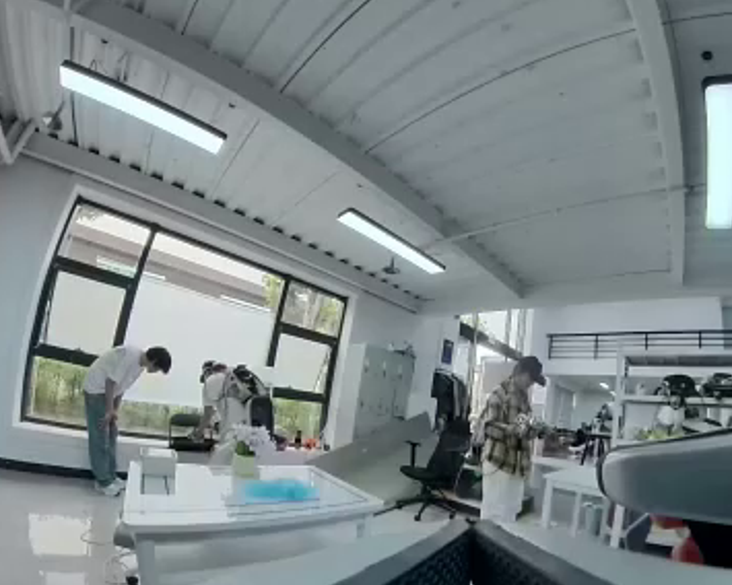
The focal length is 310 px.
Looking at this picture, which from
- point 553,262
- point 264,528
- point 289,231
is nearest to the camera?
point 264,528

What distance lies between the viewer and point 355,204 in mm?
3079

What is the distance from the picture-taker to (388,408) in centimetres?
403.3

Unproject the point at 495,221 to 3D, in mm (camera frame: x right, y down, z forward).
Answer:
(1139, -692, 2712)

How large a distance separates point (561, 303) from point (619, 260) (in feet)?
3.048

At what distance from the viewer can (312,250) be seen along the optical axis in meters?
4.160

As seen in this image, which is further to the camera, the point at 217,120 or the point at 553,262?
the point at 553,262

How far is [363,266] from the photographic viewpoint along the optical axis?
443.5 centimetres

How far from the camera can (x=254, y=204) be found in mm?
3457

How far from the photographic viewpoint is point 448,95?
1.735 meters

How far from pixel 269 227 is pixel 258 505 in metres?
3.423

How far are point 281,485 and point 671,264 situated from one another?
3.640m

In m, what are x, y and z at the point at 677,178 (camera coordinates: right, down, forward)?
(1.791, -0.851, 1.308)

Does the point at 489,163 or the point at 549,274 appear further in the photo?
the point at 549,274

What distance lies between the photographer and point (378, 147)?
2305mm

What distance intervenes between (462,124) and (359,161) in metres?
0.776

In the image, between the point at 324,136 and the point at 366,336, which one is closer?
the point at 324,136

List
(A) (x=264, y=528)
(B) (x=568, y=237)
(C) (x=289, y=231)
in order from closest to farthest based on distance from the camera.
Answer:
1. (A) (x=264, y=528)
2. (B) (x=568, y=237)
3. (C) (x=289, y=231)

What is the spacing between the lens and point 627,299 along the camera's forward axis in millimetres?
2671

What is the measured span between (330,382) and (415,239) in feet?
7.596

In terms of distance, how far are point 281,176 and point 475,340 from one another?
444.6cm

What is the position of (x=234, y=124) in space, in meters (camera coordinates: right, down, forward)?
(-1.029, -1.270, 2.370)

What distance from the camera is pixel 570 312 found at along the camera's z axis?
6.544 m
